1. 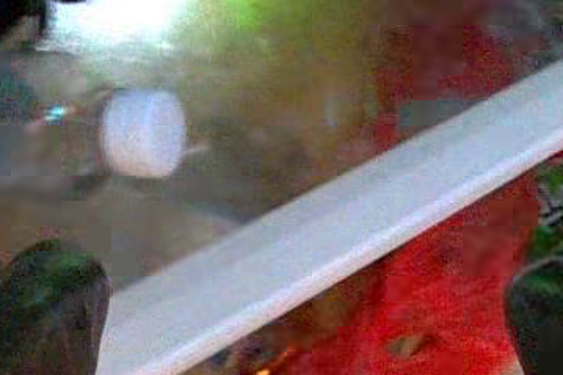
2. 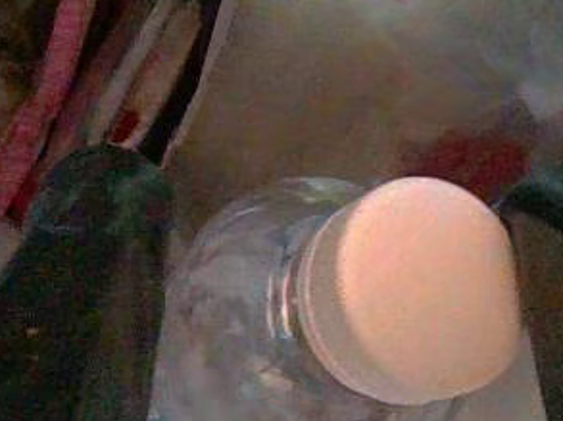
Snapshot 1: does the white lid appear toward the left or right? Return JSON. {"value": "left"}
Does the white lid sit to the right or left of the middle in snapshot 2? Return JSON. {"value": "right"}
